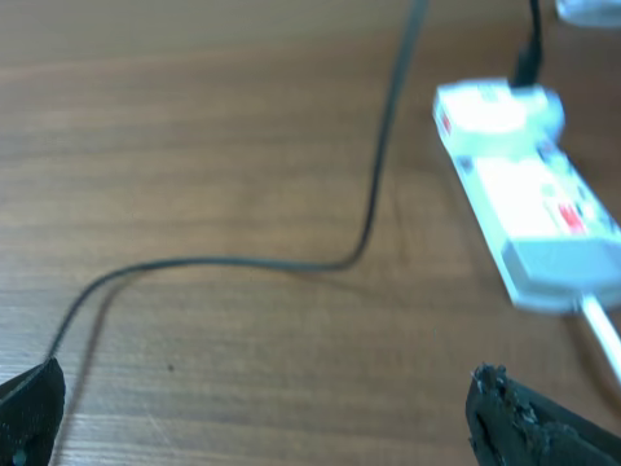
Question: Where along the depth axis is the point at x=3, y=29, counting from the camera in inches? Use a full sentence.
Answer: The estimated depth of the point at x=3, y=29 from the camera is 19.8 inches.

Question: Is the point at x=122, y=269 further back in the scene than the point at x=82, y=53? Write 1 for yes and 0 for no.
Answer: 0

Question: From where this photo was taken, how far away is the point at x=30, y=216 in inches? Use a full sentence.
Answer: In this image, the depth of the point at x=30, y=216 is roughly 11.9 inches.

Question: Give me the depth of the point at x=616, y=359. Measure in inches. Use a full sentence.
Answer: From the look of it, the point at x=616, y=359 is 8.1 inches from the camera.

